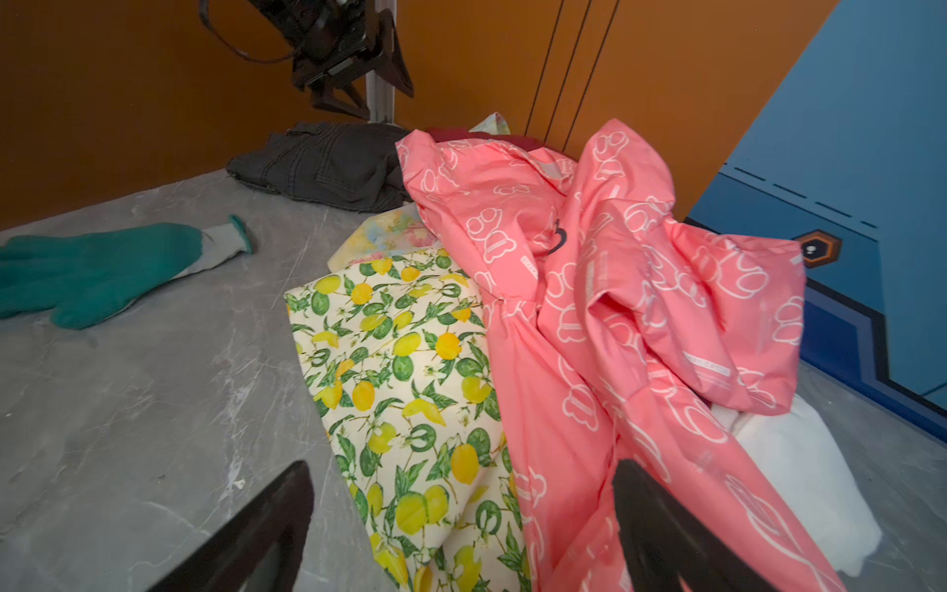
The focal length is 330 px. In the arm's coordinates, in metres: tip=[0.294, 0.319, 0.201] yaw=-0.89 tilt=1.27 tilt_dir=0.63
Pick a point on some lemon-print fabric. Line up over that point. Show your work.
Lemon-print fabric: at (389, 338)
Spot straight below the gripper: (422, 567)
Error right in the picture ≈ -0.040 m
Error up in the picture ≈ 0.147 m
Picture right, in the arm's axes = (cos(yaw), sin(yaw)) = (cos(-0.89), sin(-0.89)) = (0.629, -0.777)
Picture up, in the arm's axes = (-sin(yaw), cos(yaw)) = (0.777, 0.629)
Move = error right × picture right + error up × picture up = -0.040 × (0.629, -0.777) + 0.147 × (0.777, 0.629) = (0.089, 0.124) m
Target = tip + move = (0.294, 0.319) + (0.089, 0.124) = (0.383, 0.443) m
Distance to move = √(0.089² + 0.124²) = 0.153 m
Lined up already (within 0.02 m)? 0.153 ≥ 0.02, so no
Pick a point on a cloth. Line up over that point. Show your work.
Cloth: at (639, 311)
Spot straight below the gripper: (422, 567)
Error right in the picture ≈ 0.117 m
Error up in the picture ≈ 0.103 m
Picture right, in the arm's axes = (cos(yaw), sin(yaw)) = (cos(-0.89), sin(-0.89)) = (0.629, -0.777)
Picture up, in the arm's axes = (-sin(yaw), cos(yaw)) = (0.777, 0.629)
Move = error right × picture right + error up × picture up = 0.117 × (0.629, -0.777) + 0.103 × (0.777, 0.629) = (0.154, -0.026) m
Target = tip + move = (0.294, 0.319) + (0.154, -0.026) = (0.448, 0.293) m
Distance to move = √(0.154² + (-0.026)²) = 0.156 m
Lined up already (within 0.02 m)? 0.156 ≥ 0.02, so no
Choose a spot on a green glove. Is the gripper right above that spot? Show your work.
Green glove: at (84, 276)
Spot straight below the gripper: (422, 567)
Error right in the picture ≈ -0.336 m
Error up in the picture ≈ 0.204 m
Picture right, in the arm's axes = (cos(yaw), sin(yaw)) = (cos(-0.89), sin(-0.89)) = (0.629, -0.777)
Picture up, in the arm's axes = (-sin(yaw), cos(yaw)) = (0.777, 0.629)
Move = error right × picture right + error up × picture up = -0.336 × (0.629, -0.777) + 0.204 × (0.777, 0.629) = (-0.053, 0.389) m
Target = tip + move = (0.294, 0.319) + (-0.053, 0.389) = (0.241, 0.708) m
Distance to move = √((-0.053)² + 0.389²) = 0.393 m
Lined up (within 0.02 m)? 0.393 ≥ 0.02, so no
